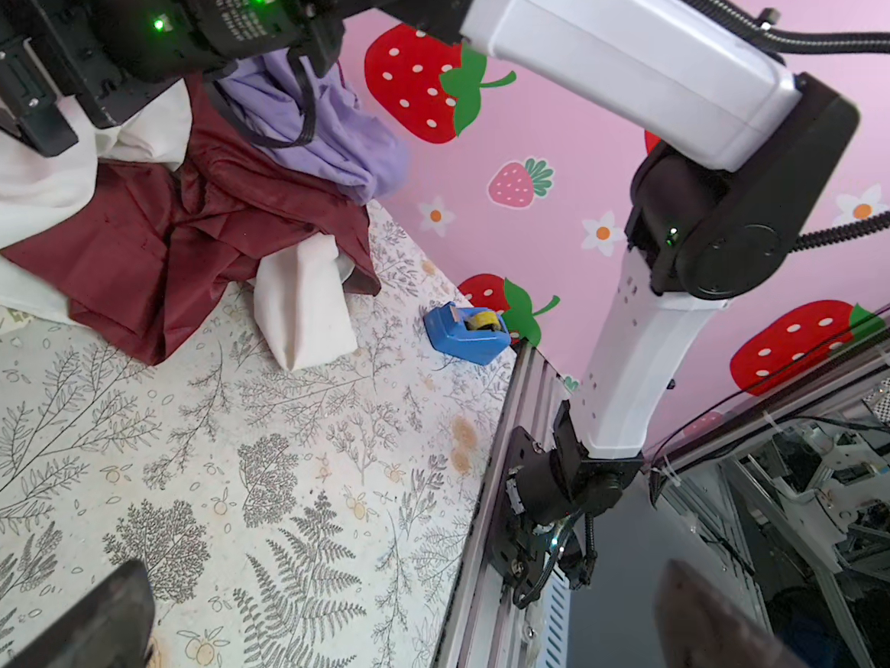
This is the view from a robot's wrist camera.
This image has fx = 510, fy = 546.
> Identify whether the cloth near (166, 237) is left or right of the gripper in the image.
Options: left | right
left
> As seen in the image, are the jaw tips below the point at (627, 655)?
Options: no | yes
no
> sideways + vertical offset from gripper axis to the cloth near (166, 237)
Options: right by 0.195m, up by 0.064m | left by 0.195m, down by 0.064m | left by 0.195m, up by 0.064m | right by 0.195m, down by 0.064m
left by 0.195m, down by 0.064m
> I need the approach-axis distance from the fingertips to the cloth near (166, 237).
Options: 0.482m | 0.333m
0.333m
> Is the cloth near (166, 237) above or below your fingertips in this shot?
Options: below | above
above
